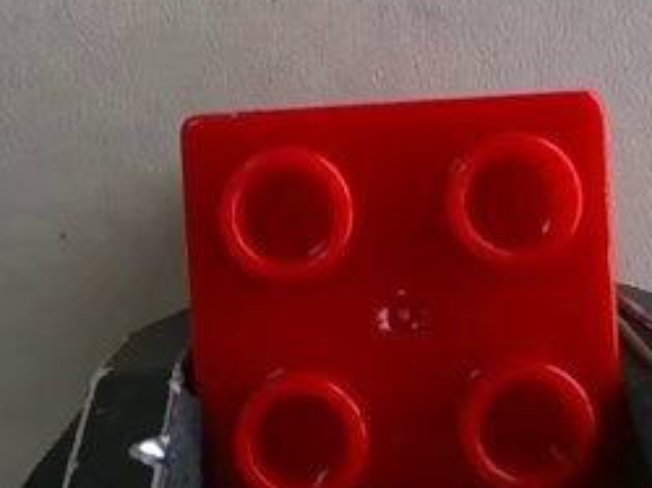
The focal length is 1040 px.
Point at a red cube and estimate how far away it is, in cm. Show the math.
Position in the image: (408, 319)
Edges: (190, 326), (615, 299)
Size in pixels = sqrt((615 - 190)^2 + (326 - 299)^2) = 426 px
Real size: about 3.2 cm
Distance = focal length * real size / size in pixels = 1040 * 3.2 / 426 = 7.8 cm
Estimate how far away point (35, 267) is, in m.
0.11
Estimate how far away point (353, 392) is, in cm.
7.8
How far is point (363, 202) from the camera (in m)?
0.08
